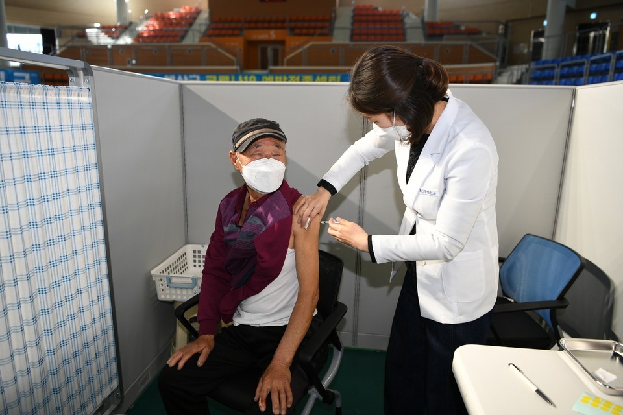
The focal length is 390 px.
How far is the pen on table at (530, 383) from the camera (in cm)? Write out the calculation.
Opposite edges: (509, 363), (554, 407)
Physical span ≈ 15.2 cm
Apparent span = √((554 − 509)² + (407 − 363)²) = 63 px
Distance = focal length × physical span ÷ apparent span = 390 × 15.2 ÷ 63 = 94.1 cm
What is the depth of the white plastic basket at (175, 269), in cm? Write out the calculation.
Opposite edges: (184, 245), (184, 301)
Physical span ≈ 29.9 cm
Apparent span = 301 − 245 = 56 px
Distance = focal length × physical span ÷ apparent span = 390 × 29.9 ÷ 56 = 208.2 cm
